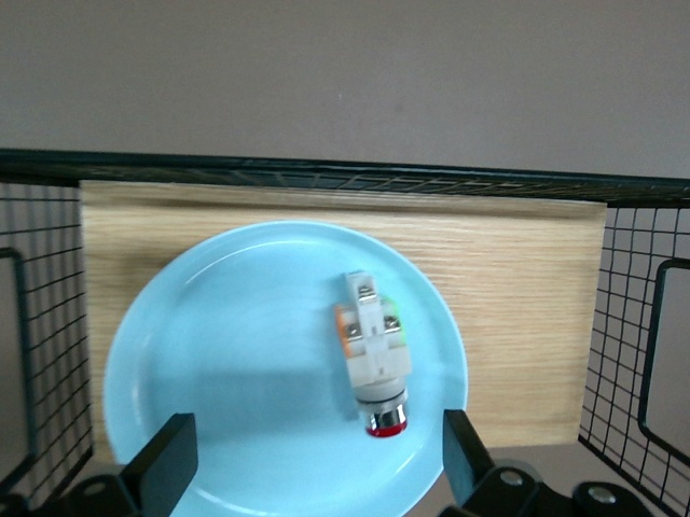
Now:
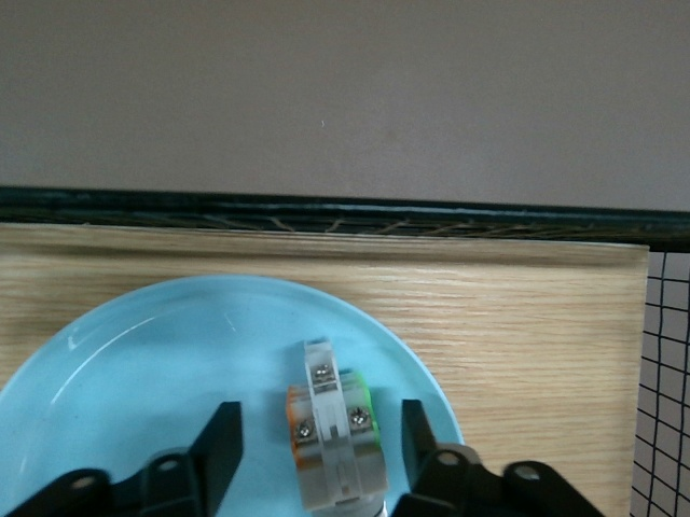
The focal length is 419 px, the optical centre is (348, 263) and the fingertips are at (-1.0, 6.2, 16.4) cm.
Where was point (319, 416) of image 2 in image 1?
[363, 320]
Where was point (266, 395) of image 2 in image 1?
[317, 313]
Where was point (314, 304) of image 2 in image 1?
[353, 244]
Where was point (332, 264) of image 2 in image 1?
[365, 214]
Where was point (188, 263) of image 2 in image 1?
[255, 213]
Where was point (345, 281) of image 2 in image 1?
[375, 228]
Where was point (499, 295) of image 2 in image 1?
[491, 240]
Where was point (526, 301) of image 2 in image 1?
[511, 244]
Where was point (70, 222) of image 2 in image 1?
[169, 180]
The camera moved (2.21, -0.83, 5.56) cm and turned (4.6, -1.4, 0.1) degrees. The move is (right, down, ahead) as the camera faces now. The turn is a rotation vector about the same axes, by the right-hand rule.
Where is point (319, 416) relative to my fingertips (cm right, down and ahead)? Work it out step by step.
In image 1: (363, 320)
Lens distortion: small
Corrected for the turn = (363, 320) rotated by (-4.6, 1.4, -0.1) degrees = (374, 355)
Parallax in y = 355 − 416 = -61 px
Pixels from centre = 355 − 263 = 92 px
Depth = (focal length × move down − pixels from centre × move ahead) / parallax = (419 × (-0.83) − 92 × 5.56) / (-61) = (-347.77 − 511.52) / (-61) = -859.29 / (-61) = 14.1 cm
Right of the camera = (x − centre x) × depth / focal length = (319 − 348) × 14.1 / 419 = -1.0 cm
Down from the camera = (y − centre y) × depth / focal length = (416 − 263) × 14.1 / 419 = 5.1 cm
Offset = (right, down, depth) − fingertips = (-1.0, 5.1, 14.1) − (-1.0, 6.2, 16.4) = (0.0, -1.1, -2.3) cm
Between the fingers? maybe
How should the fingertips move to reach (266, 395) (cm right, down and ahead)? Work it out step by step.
In image 1: (317, 313)
Lens distortion: small
Corrected for the turn = (317, 313) rotated by (-4.6, 1.4, -0.1) degrees = (327, 347)
Parallax in x = 327 − 266 = 61 px
Pixels from centre = 327 − 348 = -21 px
Depth = (focal length × move right − pixels from centre × move ahead) / parallax = (419 × 2.21 − (-21) × 5.56) / 61 = (925.99 − (-116.76)) / 61 = 1042.75 / 61 = 17.1 cm
Right of the camera = (x − centre x) × depth / focal length = (266 − 348) × 17.1 / 419 = -3.3 cm
Down from the camera = (y − centre y) × depth / focal length = (395 − 263) × 17.1 / 419 = 5.4 cm
Offset = (right, down, depth) − fingertips = (-3.3, 5.4, 17.1) − (-1.0, 6.2, 16.4) = (-2.3, -0.8, 0.7) cm
Between the fingers? maybe
